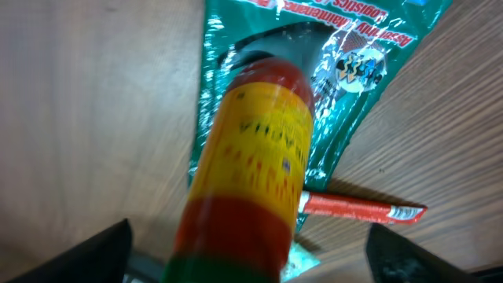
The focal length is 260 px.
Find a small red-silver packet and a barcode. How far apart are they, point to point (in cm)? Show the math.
Small red-silver packet: at (335, 205), depth ≈ 24.7 cm
Barcode: at (402, 212), depth ≈ 24.9 cm
Gap across the image ≈ 6.8 cm
Depth gap = 24.9 - 24.7 = 0.2 cm
Straight-line distance = sqrt(gap across the image^2 + depth gap^2) = sqrt(6.8^2 + 0.2^2) = 6.8 cm
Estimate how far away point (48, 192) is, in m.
0.405
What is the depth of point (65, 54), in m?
0.223
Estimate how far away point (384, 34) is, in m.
0.148
